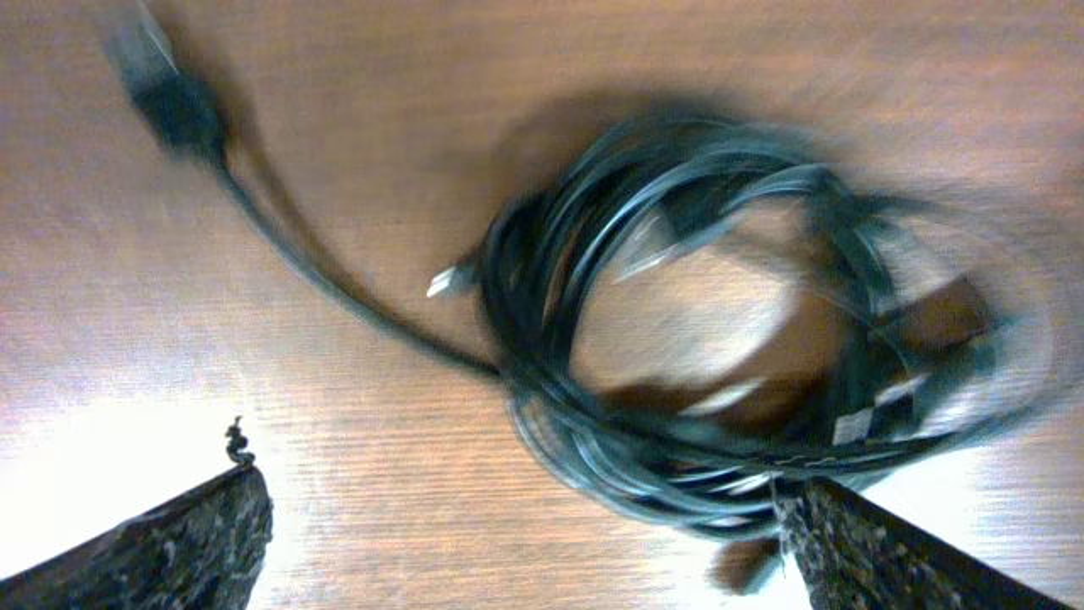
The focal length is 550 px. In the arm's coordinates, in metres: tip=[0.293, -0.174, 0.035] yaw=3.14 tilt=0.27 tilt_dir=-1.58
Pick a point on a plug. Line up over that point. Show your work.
Plug: pixel (175, 102)
Going straight down, the gripper lands at: (539, 415)
Gap right in the image ≈ -0.080 m
Gap up in the image ≈ 0.072 m
Image right, in the arm's axes = (cos(yaw), sin(yaw)) = (cos(3.14), sin(3.14)) = (-1.000, 0.002)
Image up, in the arm's axes = (-sin(yaw), cos(yaw)) = (-0.002, -1.000)
Move = gap right · image right + gap up · image up = -0.080 · (-1.000, 0.002) + 0.072 · (-0.002, -1.000) = (0.080, -0.072) m
Target = tip + move = (0.293, -0.174) + (0.080, -0.072) = (0.373, -0.246) m
Length of the move = √(0.080² + (-0.072)²) = 0.108 m
Lined up before moving (within 0.02 m)? 0.108 ≥ 0.02, so no
